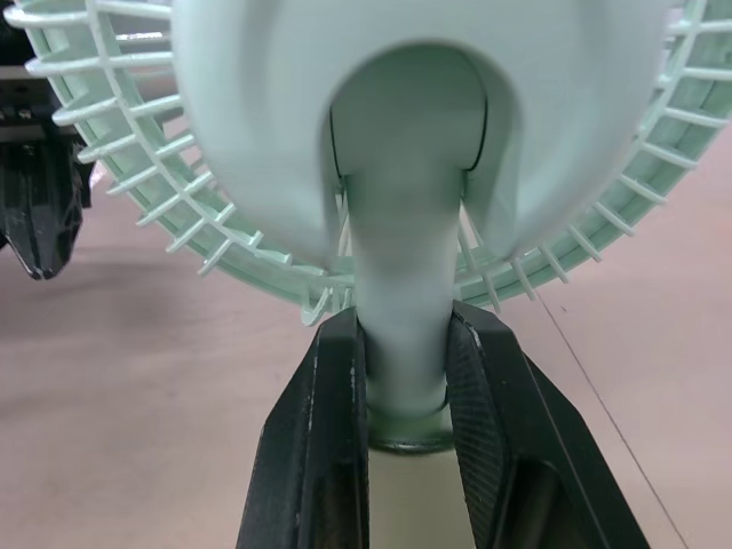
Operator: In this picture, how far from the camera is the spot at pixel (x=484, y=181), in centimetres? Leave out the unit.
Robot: 6.2
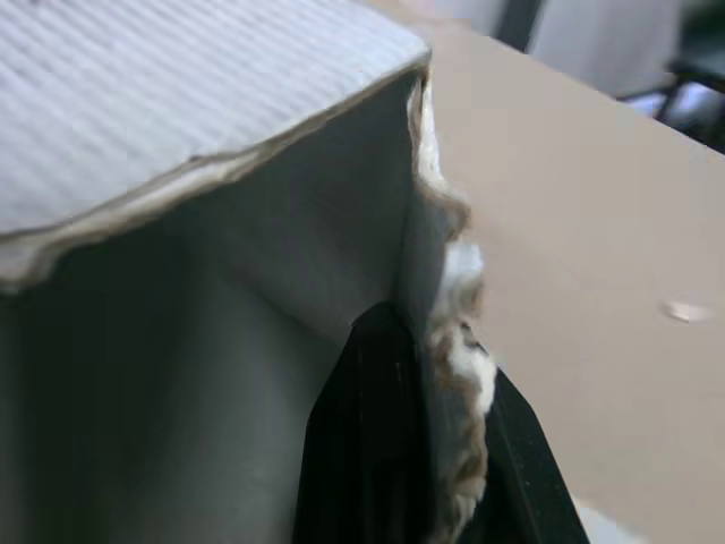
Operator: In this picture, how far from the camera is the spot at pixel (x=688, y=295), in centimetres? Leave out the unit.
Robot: 16.2
